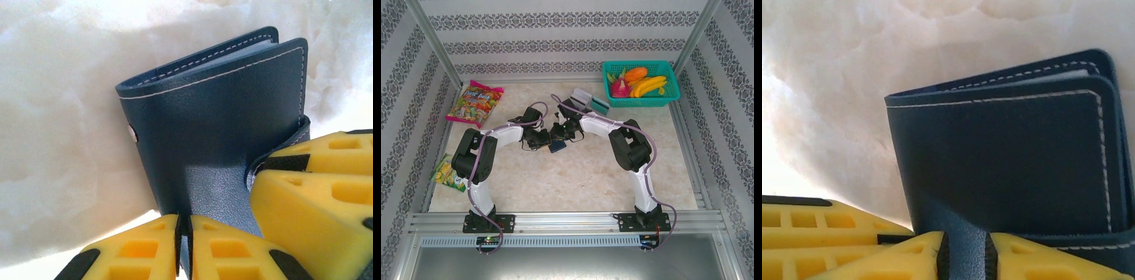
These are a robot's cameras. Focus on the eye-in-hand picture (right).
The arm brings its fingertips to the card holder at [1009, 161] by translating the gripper 1.0 cm right, 2.6 cm up and 0.4 cm forward.
